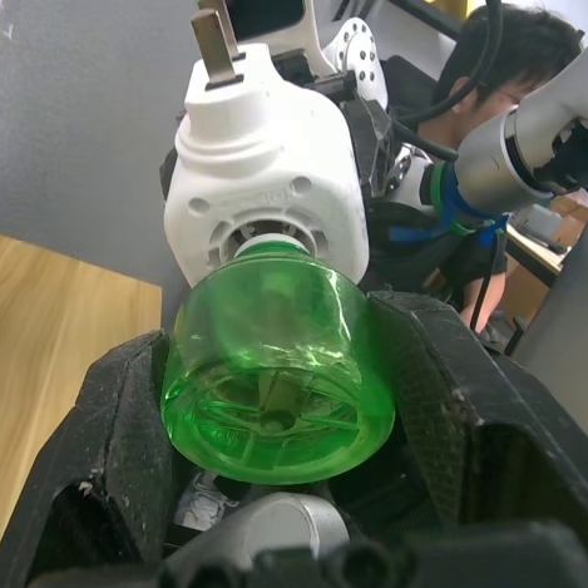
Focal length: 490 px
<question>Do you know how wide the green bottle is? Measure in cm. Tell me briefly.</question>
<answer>I'd put it at 4.2cm.</answer>
